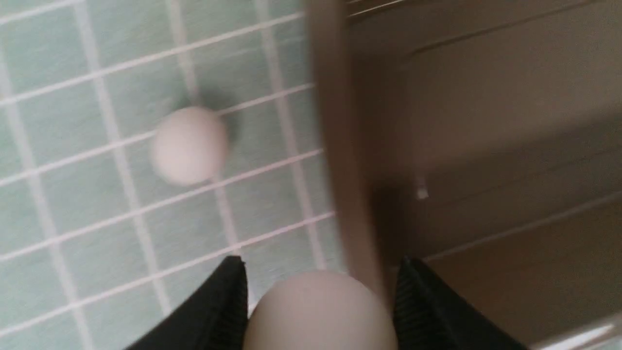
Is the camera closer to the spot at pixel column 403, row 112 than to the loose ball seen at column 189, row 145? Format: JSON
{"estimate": false}
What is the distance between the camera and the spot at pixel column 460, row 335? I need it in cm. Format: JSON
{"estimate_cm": 7.9}
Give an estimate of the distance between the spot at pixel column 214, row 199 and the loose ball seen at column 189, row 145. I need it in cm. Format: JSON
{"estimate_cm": 4.7}
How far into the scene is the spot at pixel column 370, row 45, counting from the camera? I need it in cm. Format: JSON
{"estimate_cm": 26.5}
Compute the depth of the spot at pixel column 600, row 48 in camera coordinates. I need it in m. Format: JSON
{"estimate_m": 0.288}
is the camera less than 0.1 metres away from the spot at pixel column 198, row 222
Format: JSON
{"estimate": false}
